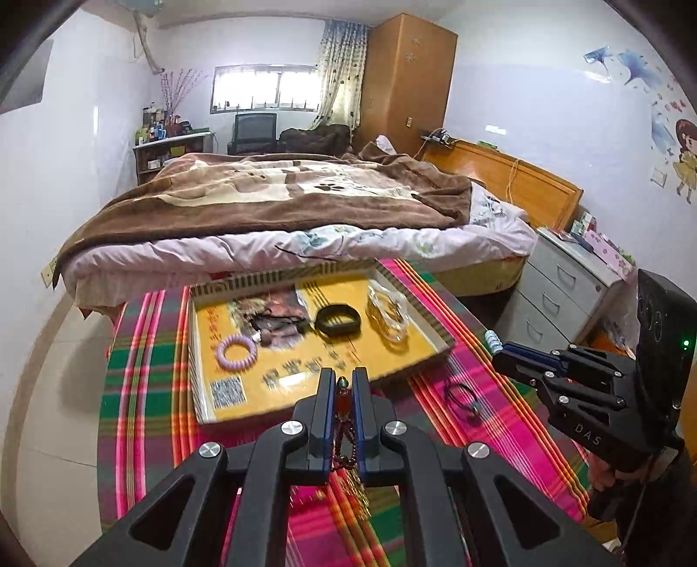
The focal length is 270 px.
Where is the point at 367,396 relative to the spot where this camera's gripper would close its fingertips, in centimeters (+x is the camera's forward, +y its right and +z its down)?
(-3.1, 0.9, 0.1)

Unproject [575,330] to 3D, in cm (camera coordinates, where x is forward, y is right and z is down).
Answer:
(76.6, 91.1, 10.0)

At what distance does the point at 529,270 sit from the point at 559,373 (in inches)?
41.38

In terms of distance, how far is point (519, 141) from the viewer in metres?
1.232

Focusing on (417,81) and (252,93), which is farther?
(252,93)

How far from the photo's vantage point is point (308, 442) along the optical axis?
74 millimetres

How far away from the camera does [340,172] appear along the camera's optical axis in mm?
1502

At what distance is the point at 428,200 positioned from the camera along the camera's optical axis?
120.4cm

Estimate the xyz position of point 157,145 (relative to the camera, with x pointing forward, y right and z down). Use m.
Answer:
(1.715, -1.774, -1.501)

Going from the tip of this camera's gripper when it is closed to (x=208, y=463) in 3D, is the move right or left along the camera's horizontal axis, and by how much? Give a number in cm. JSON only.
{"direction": "left", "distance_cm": 3.7}

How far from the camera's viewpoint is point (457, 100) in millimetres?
1642

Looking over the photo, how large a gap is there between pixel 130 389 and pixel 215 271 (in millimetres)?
456

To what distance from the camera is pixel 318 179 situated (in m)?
1.282

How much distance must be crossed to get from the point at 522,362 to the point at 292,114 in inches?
116.75

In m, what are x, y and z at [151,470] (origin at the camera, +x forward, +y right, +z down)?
(0.178, -0.196, 0.167)

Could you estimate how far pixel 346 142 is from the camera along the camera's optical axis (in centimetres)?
235.5

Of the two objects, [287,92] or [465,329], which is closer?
[465,329]

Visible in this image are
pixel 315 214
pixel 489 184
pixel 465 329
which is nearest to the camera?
pixel 465 329

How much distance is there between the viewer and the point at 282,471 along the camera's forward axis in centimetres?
6.1

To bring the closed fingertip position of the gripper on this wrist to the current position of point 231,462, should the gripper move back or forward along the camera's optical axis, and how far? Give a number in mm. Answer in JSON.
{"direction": "back", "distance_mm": 67}

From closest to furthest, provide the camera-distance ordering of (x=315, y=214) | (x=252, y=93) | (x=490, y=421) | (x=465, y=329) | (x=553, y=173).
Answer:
1. (x=490, y=421)
2. (x=465, y=329)
3. (x=315, y=214)
4. (x=553, y=173)
5. (x=252, y=93)

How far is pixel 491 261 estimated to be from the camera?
96.3 centimetres

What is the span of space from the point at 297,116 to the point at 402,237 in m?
2.353

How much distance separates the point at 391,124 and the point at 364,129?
1.601 ft

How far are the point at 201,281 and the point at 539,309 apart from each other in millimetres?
1257

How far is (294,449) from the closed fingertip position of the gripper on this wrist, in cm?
6.2

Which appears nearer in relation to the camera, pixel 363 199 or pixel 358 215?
pixel 358 215
